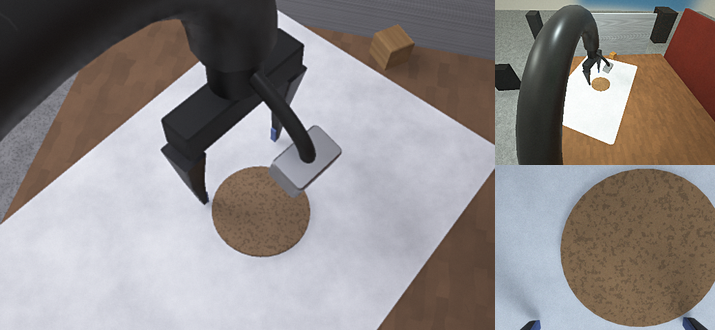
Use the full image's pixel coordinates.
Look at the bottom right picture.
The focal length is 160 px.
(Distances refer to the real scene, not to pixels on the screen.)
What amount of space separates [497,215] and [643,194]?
91mm

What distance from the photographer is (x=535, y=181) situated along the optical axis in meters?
0.095

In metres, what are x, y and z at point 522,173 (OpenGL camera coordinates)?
(-0.048, 0.043, -0.094)

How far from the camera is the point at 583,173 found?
9.2 cm

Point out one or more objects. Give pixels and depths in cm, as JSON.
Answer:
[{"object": "coaster", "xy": [642, 247], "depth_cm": 9.5}]

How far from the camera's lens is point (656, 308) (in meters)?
0.103

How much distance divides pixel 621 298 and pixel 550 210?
0.239ft

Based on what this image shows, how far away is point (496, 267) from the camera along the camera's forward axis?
10.7 centimetres

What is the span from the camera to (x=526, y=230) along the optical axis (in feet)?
0.331

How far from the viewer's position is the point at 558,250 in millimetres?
102

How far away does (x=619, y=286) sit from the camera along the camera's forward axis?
0.331ft

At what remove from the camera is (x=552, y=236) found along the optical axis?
10.1 centimetres

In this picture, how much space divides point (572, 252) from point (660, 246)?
0.178 ft

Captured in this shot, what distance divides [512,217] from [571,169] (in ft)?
0.156

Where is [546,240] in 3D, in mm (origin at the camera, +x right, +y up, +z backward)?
(-38, 5, -102)
